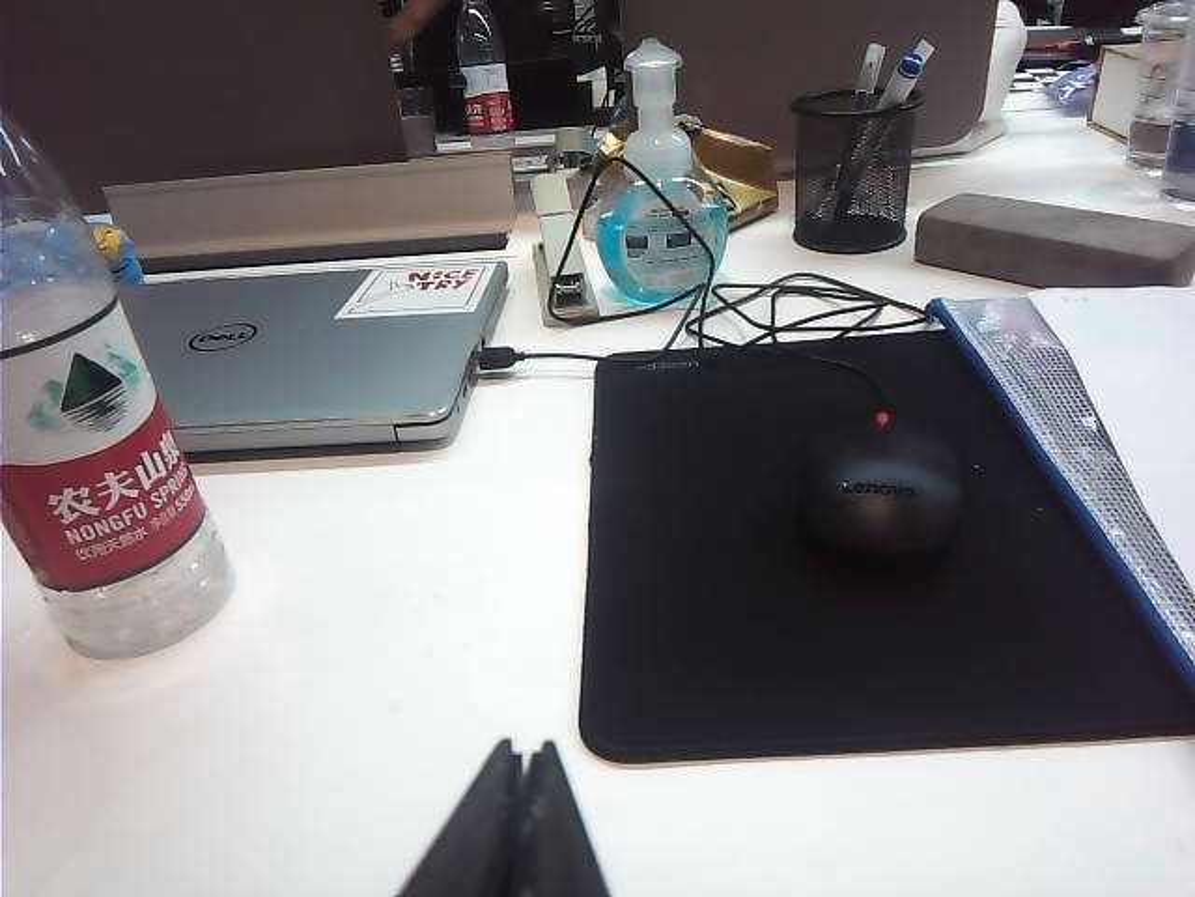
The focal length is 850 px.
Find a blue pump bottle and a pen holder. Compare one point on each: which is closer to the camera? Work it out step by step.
Blue pump bottle: pixel (658, 225), depth ≈ 53.9 cm
Pen holder: pixel (857, 169), depth ≈ 59.4 cm
Depths: 53.9 < 59.4
Closer to the camera: blue pump bottle
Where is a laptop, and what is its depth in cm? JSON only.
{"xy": [299, 346], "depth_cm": 50.3}
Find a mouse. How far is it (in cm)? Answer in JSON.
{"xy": [882, 490], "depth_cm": 31.9}
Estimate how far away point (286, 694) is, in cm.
30.0
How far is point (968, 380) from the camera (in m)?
0.439
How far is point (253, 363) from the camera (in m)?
0.488
